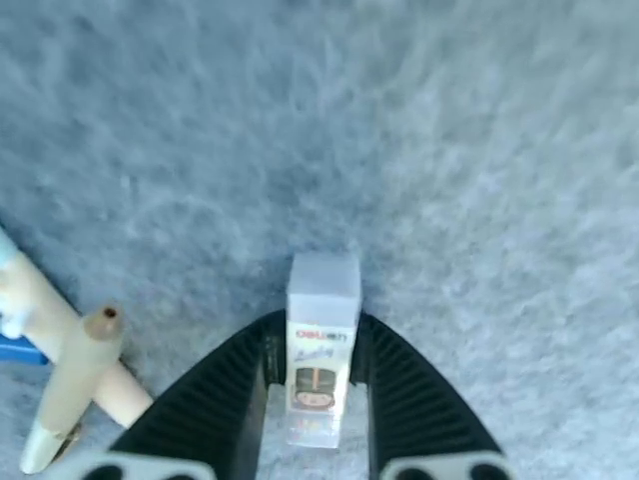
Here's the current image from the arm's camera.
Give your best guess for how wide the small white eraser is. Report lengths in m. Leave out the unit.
0.016
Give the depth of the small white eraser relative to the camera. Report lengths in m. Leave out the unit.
0.108
